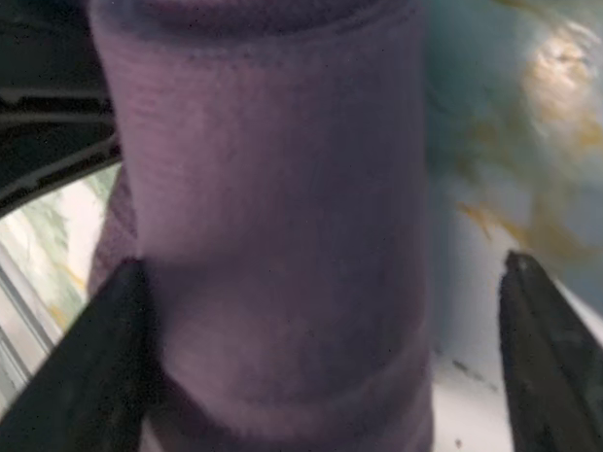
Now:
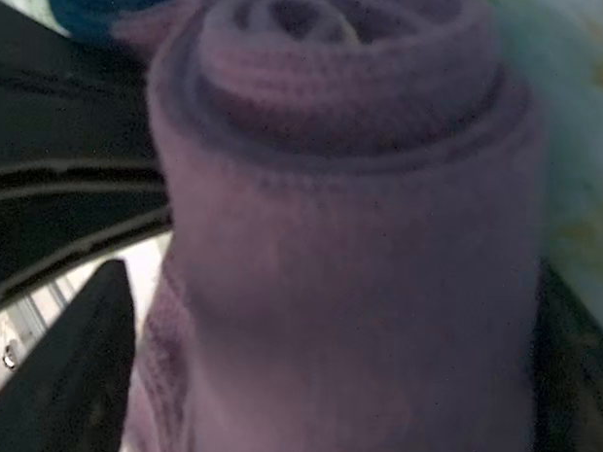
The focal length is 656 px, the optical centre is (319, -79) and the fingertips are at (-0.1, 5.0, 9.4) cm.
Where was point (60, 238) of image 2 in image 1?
[8, 175]
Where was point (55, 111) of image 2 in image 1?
[7, 48]
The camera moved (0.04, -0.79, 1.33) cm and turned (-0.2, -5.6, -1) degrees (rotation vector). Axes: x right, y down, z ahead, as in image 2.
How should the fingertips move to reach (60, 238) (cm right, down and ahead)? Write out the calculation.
Match in image 1: (8, 175)
Lens distortion: small
Without the rotation = (8, 175) rotated by (0.2, 5.6, 1) degrees = (80, 158)
Shift in y = 158 - 238 = -80 px
Pixels from centre = 158 - (-79) = 237 px
Depth = (focal length × move down - pixels from centre × move ahead) / shift = (656 × (-0.79) - 237 × 1.33) / (-80) = (-518.24 - 315.21) / (-80) = -833.45 / (-80) = 10.4 cm
Right of the camera ≈ -4.1 cm
Down from the camera ≈ 4.8 cm
From the fingertips = (right, down, depth) - fingertips = (-4.1, 4.8, 10.4) - (-0.1, 5.0, 9.4) = (-4.0, -0.2, 1.0) cm
Between the fingers? maybe
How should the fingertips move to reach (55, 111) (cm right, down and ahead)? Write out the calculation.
Match in image 1: (7, 48)
Lens distortion: small
Without the rotation = (7, 48) rotated by (0.2, 5.6, 1) degrees = (81, 36)
Shift in y = 36 - 111 = -75 px
Pixels from centre = 36 - (-79) = 115 px
Depth = (focal length × move down - pixels from centre × move ahead) / shift = (656 × (-0.79) - 115 × 1.33) / (-75) = (-518.24 - 152.95) / (-75) = -671.19 / (-75) = 8.9 cm
Right of the camera = (x - centre x) × depth / focal length = (55 - 319) × 8.9 / 656 = -3.6 cm
Down from the camera = (y - centre y) × depth / focal length = (111 - (-79)) × 8.9 / 656 = 2.6 cm
From the fingertips = (right, down, depth) - fingertips = (-3.6, 2.6, 8.9) - (-0.1, 5.0, 9.4) = (-3.5, -2.4, -0.5) cm
Between the fingers? no
